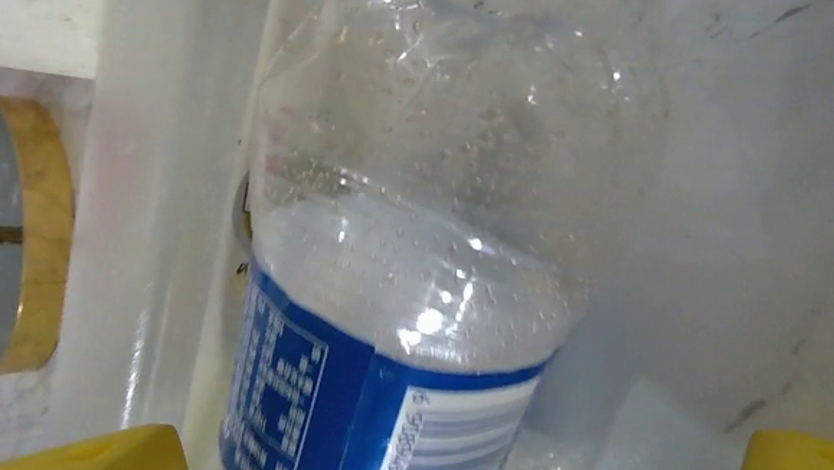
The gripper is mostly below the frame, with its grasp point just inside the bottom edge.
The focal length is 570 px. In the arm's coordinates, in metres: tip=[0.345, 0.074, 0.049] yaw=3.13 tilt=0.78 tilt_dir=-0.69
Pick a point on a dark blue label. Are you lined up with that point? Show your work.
Dark blue label: at (340, 420)
Where the gripper would land, going straight down: (464, 458)
Error right in the picture ≈ -0.004 m
Error up in the picture ≈ 0.010 m
Picture right, in the arm's axes = (cos(yaw), sin(yaw)) = (cos(3.13), sin(3.13)) = (-1.000, 0.012)
Picture up, in the arm's axes = (-sin(yaw), cos(yaw)) = (-0.012, -1.000)
Move = error right × picture right + error up × picture up = -0.004 × (-1.000, 0.012) + 0.010 × (-0.012, -1.000) = (0.004, -0.010) m
Goal = tip + move = (0.345, 0.074) + (0.004, -0.010) = (0.349, 0.064) m
Distance to move = √(0.004² + (-0.010)²) = 0.011 m
Lined up (within 0.02 m)? 0.011 < 0.02, so yes
